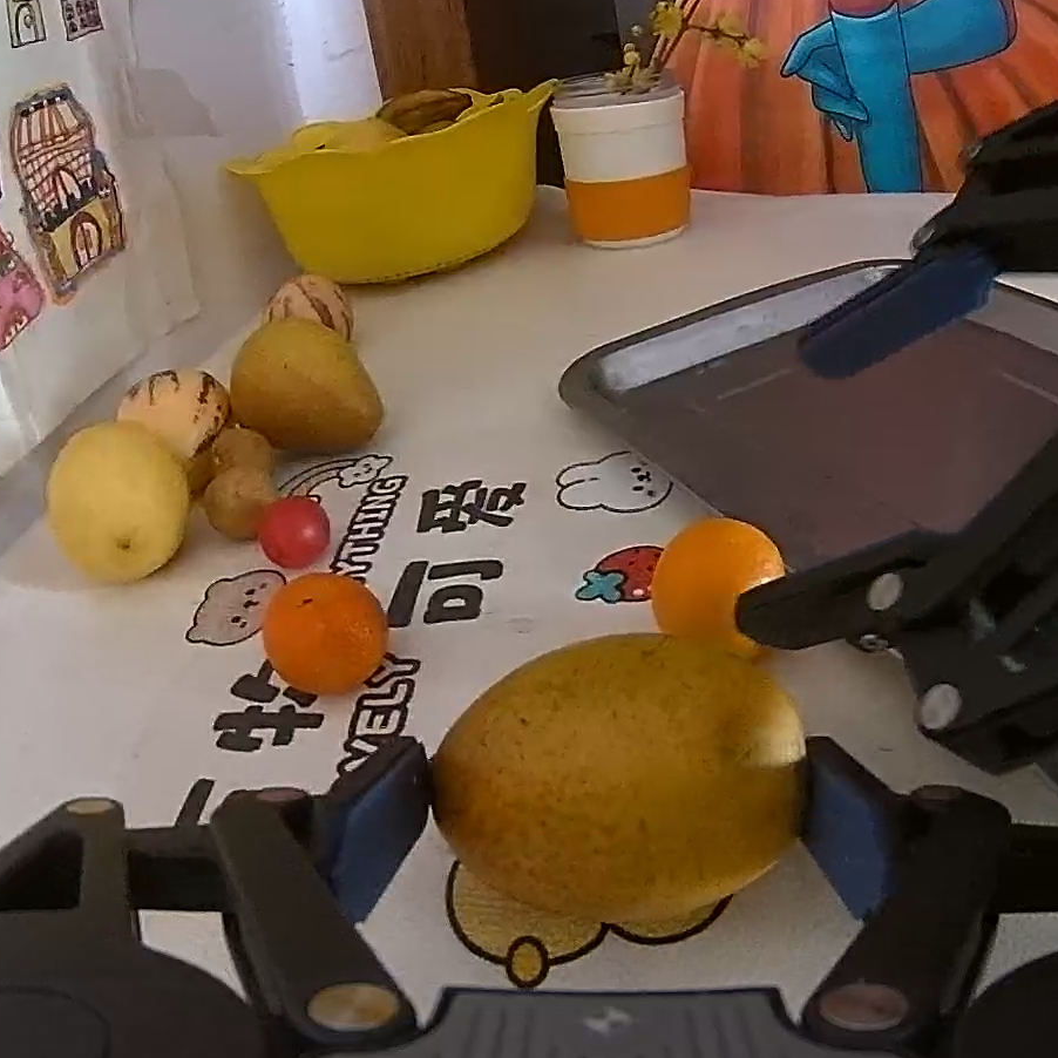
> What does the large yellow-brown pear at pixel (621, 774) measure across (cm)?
6.1 centimeters
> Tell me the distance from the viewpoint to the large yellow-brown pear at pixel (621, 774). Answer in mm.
128 millimeters
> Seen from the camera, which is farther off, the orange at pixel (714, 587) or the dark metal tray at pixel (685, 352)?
the dark metal tray
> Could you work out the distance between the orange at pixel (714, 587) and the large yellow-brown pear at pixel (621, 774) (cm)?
7.8 centimeters
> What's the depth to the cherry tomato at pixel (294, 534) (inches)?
10.5 inches
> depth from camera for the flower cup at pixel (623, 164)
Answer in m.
0.484 meters
